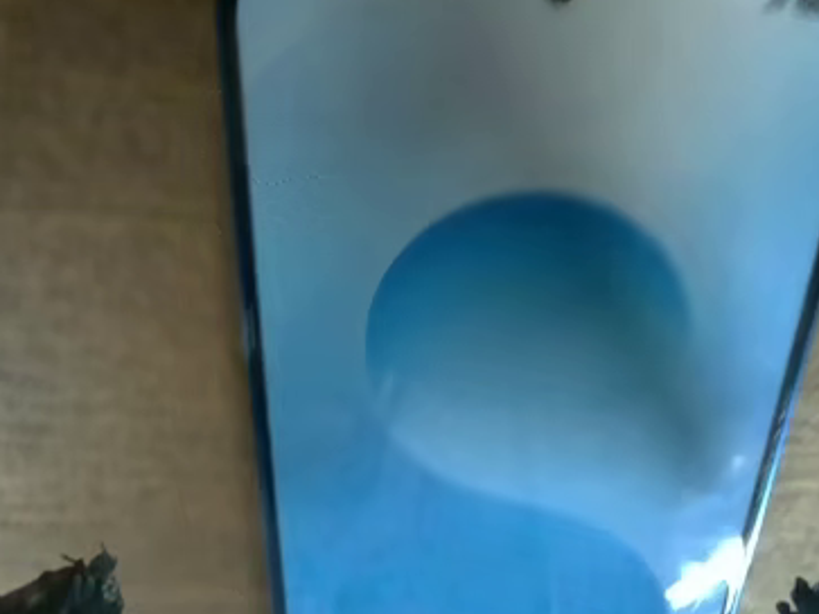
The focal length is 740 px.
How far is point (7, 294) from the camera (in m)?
0.104
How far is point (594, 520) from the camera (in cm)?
11.6
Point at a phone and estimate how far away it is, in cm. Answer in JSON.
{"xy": [547, 129], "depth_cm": 9.5}
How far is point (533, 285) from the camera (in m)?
0.101
